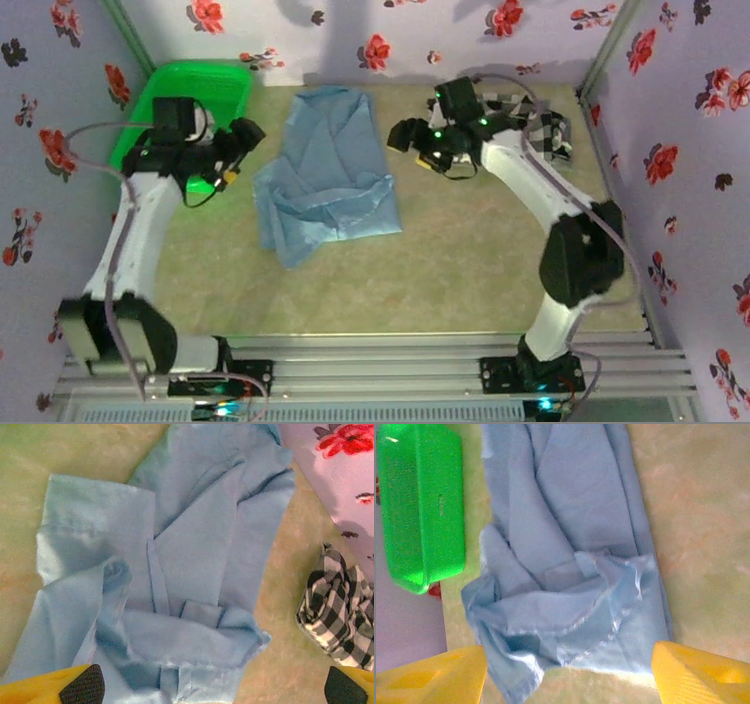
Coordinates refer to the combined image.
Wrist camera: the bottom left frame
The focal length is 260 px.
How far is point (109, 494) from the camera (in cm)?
25.8
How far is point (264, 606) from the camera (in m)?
0.492
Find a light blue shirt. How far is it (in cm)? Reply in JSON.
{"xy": [198, 542], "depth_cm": 33.3}
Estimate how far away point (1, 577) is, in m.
0.232
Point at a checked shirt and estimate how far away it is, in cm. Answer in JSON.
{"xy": [339, 614], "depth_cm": 52.6}
